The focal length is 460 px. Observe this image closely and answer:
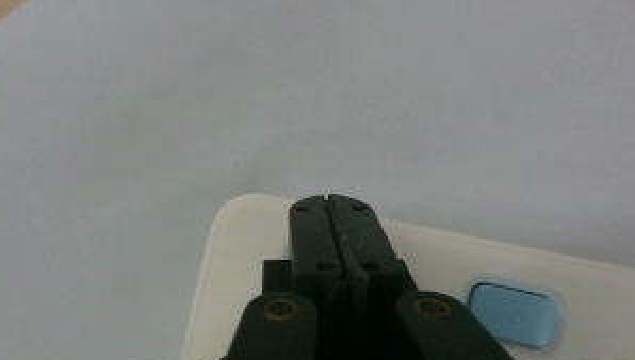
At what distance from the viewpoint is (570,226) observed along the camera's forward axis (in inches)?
5.26

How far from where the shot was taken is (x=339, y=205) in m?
0.10

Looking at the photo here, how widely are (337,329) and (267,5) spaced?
0.12 meters

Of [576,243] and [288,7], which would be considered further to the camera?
[288,7]

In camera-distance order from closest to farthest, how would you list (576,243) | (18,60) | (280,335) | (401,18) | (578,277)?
(280,335), (578,277), (576,243), (401,18), (18,60)

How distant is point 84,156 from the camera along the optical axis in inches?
6.36

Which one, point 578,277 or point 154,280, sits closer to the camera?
point 578,277

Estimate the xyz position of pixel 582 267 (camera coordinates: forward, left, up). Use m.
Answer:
(0.103, -0.058, -0.019)

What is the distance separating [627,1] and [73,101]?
0.18 meters

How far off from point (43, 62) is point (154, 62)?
0.05 meters

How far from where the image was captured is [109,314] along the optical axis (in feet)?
0.49

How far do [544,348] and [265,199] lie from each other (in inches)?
2.83

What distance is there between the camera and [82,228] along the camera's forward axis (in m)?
0.16

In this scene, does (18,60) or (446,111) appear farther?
(18,60)

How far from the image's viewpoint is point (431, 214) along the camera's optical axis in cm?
14.0

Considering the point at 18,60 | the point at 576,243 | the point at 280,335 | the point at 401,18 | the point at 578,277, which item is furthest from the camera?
the point at 18,60

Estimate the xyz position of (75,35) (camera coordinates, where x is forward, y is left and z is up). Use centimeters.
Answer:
(17.2, 9.2, 5.5)

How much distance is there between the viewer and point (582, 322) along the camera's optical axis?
0.10m

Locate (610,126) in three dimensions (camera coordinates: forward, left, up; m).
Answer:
(0.137, -0.083, 0.015)

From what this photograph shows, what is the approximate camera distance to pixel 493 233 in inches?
5.36

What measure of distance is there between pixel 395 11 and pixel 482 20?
0.088ft

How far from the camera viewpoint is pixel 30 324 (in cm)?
15.3

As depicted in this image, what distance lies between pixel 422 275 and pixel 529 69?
3.01 inches
